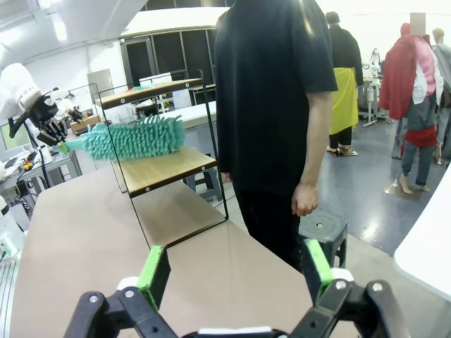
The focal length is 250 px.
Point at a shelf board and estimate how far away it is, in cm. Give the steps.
Pixel: (146, 175)
Edge pixels: (124, 180), (203, 154)
Span in the image = sqrt((203 - 124)^2 + (180 - 154)^2) = 83 px
Physical span: about 19.6 cm
Depth = focal length * physical span / span in the image = 250 * 19.6 / 83 = 59.0 cm
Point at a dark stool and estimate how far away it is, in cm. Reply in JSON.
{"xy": [323, 227], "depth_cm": 116.3}
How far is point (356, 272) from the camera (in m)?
1.252
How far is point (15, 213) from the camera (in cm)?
192.6
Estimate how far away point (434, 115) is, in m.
1.565
